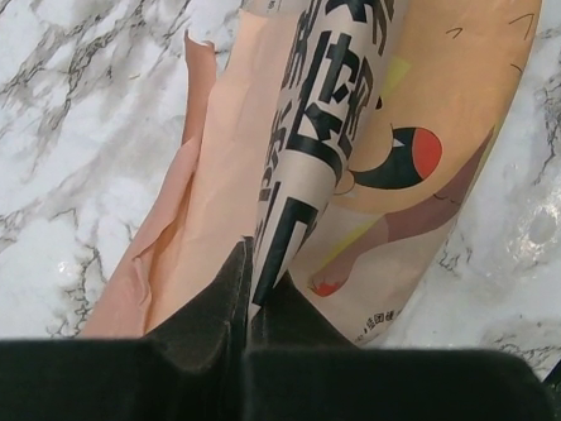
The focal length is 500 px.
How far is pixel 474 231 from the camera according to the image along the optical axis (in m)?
0.25

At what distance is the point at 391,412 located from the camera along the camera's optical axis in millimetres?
32

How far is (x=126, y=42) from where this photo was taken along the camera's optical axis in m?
0.29

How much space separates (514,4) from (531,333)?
0.540 ft

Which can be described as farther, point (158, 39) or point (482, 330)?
point (158, 39)

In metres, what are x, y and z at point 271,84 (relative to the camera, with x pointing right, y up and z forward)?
(-0.003, 0.043, 0.167)

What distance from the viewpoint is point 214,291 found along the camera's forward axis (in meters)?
0.10

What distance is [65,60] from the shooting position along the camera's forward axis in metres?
0.30

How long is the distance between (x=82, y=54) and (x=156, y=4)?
0.178ft

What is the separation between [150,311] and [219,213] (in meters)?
0.04

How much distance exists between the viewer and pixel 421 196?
0.16 meters

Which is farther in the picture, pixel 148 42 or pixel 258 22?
pixel 148 42

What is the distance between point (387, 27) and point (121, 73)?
221 mm

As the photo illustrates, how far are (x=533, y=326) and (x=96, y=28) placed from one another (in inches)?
11.60

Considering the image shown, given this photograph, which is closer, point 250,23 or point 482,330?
point 250,23

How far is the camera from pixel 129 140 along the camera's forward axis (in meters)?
0.29

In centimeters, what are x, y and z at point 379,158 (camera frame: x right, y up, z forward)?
(3.1, 1.6, 15.4)

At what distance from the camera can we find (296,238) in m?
0.10

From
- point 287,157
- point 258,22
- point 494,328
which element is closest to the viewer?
point 287,157

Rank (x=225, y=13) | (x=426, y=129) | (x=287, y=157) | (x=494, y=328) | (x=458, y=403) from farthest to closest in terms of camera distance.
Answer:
(x=225, y=13)
(x=494, y=328)
(x=426, y=129)
(x=287, y=157)
(x=458, y=403)

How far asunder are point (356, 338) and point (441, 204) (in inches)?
2.10

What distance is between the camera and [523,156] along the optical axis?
0.823ft

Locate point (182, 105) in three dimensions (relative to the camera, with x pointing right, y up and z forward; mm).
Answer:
(-56, 60, 283)
